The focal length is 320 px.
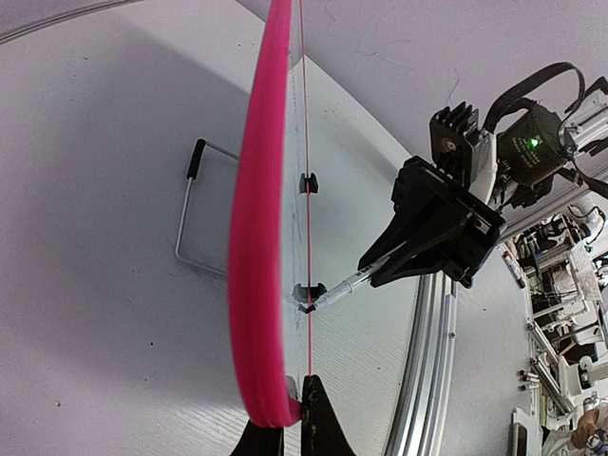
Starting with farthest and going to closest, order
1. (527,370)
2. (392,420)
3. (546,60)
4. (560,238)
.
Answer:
(560,238) > (527,370) > (546,60) > (392,420)

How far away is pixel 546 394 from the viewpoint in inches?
26.01

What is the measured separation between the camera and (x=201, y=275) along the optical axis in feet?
1.003

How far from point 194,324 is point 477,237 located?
0.254 metres

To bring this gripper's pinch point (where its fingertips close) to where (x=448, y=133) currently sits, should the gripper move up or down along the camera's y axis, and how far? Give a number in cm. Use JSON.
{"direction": "up", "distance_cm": 10.6}

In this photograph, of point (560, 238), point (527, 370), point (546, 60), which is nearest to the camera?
point (546, 60)

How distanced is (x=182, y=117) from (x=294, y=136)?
18.2 centimetres

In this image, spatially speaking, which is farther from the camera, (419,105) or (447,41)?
(419,105)

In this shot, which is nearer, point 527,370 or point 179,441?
point 179,441

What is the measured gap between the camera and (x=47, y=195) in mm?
242

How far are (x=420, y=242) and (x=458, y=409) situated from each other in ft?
1.309

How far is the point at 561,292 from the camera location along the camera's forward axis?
2.533 meters

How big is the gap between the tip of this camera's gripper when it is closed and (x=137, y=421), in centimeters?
20.2

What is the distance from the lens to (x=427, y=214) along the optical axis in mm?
240

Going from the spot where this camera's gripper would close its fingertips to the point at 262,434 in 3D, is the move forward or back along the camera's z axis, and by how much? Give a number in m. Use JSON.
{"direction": "back", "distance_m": 0.032}

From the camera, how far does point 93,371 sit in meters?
0.204

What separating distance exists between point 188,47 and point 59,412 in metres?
0.521

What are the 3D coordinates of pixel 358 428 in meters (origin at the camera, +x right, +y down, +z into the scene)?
(0.072, 0.237, 0.314)

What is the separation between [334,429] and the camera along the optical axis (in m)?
0.064

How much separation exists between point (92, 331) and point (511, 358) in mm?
828

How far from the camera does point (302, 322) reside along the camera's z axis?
345mm

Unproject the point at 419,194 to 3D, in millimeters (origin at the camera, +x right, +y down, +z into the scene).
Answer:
(97, -22, 241)

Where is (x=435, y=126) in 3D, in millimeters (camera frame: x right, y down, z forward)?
(87, -59, 184)

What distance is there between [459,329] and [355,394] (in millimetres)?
299

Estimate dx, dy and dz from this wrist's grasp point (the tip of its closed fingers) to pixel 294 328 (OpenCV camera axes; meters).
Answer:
(-0.001, 0.062, 0.242)

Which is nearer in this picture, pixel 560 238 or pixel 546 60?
pixel 546 60

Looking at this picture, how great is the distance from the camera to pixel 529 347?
0.714 meters
